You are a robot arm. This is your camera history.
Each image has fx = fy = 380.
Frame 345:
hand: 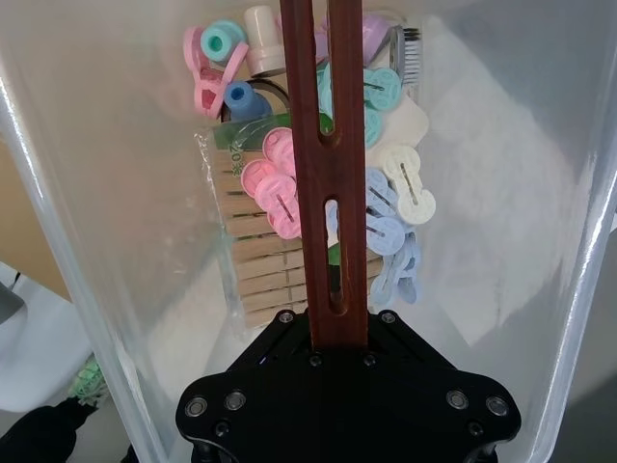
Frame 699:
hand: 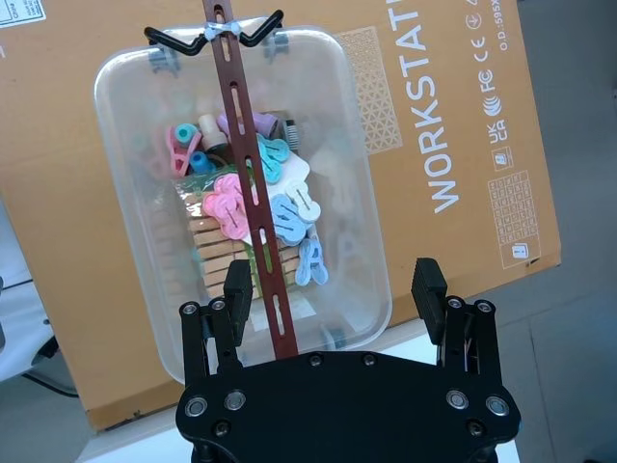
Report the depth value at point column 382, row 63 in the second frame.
45.2cm.
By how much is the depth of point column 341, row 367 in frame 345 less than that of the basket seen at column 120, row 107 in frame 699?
16.1cm.
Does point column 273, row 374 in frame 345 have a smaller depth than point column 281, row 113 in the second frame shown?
Yes.
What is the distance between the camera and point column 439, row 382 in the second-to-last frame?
11.3cm.
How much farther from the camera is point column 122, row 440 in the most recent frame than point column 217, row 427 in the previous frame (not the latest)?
32.0cm.
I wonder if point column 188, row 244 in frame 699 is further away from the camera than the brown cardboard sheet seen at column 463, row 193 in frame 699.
No.
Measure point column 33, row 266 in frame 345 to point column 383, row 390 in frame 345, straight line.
47.3cm.
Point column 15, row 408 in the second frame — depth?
89.8cm.
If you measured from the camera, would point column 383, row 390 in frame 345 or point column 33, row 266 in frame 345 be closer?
Point column 383, row 390 in frame 345.
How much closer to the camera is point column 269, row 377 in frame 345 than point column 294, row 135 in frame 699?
31.5cm.
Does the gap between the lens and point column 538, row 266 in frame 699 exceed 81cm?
No.
